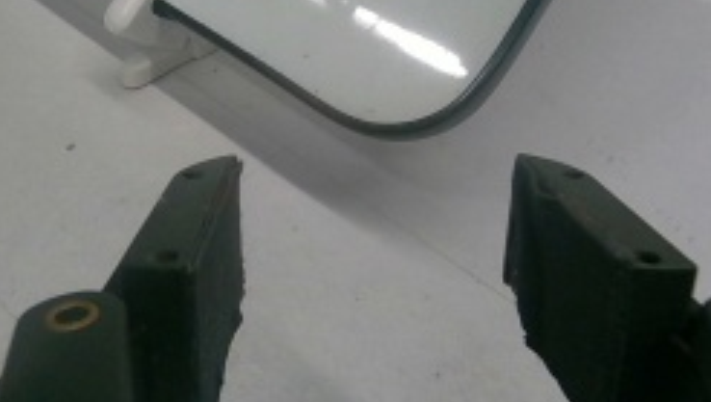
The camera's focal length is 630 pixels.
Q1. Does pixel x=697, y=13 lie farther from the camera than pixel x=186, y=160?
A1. yes

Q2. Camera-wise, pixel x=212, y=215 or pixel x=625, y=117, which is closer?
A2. pixel x=212, y=215

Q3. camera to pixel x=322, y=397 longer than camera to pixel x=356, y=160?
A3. no

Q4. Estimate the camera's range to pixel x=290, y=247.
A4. 17.9 centimetres

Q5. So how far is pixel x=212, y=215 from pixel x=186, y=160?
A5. 12.0 centimetres

